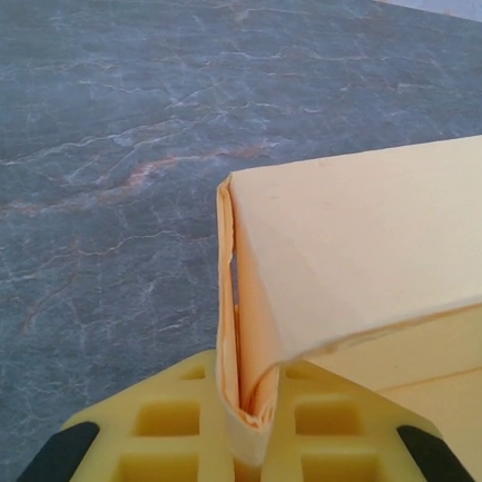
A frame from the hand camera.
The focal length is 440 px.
Prompt: Am I to the right of the light orange-tan thin cardboard box at pixel x=431, y=271, meaning I should slide left? (Y/N)
Response: N

Prompt: Using the camera on my hand, how far up or down is the light orange-tan thin cardboard box at pixel x=431, y=271 from where I point? Round it. Reply in plain English.
Response: The TCP, moving up or down in the tool frame to center on the light orange-tan thin cardboard box at pixel x=431, y=271, needs to go 3 centimeters up.

